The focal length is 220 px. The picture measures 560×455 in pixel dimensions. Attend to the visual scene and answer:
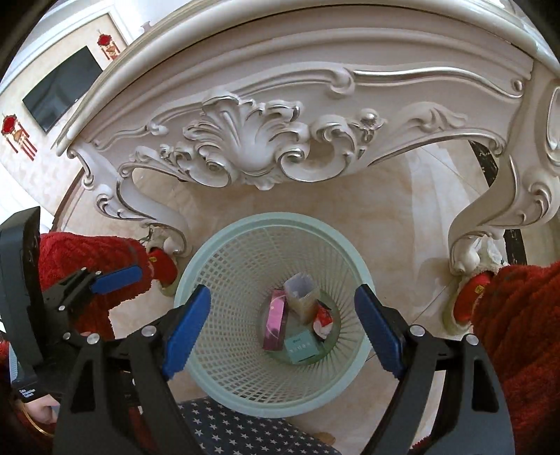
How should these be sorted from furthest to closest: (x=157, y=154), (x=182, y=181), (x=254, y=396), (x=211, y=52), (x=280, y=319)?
(x=182, y=181) > (x=280, y=319) > (x=157, y=154) > (x=254, y=396) > (x=211, y=52)

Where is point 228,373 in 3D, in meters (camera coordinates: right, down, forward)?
(-0.076, 0.197, 0.237)

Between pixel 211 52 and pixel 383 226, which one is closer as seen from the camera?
pixel 211 52

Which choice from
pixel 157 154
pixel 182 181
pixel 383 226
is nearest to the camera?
pixel 157 154

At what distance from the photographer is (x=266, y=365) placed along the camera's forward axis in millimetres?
323

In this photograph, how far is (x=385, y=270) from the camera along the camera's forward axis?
42.1 cm

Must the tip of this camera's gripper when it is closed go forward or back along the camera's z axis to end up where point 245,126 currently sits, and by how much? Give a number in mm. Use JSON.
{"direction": "forward", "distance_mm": 43}

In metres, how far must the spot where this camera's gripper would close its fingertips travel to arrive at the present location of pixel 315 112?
0.14

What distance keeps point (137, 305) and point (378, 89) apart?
0.77 m

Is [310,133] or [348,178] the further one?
[348,178]

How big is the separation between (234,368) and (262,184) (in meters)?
0.26

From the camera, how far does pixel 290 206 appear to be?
0.57 meters

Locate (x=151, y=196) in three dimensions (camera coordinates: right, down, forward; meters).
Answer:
(-0.579, -0.145, 0.801)

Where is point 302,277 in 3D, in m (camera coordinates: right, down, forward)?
(0.033, 0.085, 0.373)

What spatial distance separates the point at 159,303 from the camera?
0.53m

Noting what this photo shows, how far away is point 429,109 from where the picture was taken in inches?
5.20

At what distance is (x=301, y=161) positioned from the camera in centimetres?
20.3

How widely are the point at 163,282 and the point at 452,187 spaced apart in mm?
842

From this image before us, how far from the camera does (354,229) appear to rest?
19.15 inches

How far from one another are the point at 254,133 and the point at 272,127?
0.73 inches

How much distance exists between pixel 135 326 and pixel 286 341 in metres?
0.53

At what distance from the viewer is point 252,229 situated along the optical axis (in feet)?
0.94

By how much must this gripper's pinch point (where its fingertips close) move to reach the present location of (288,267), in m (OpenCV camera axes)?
(0.007, 0.031, 0.249)

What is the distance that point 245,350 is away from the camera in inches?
12.96

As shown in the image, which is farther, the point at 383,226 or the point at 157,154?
the point at 383,226

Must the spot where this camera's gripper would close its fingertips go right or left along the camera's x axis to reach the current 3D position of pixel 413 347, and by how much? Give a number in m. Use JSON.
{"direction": "right", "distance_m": 0.049}

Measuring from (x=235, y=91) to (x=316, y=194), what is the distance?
443mm
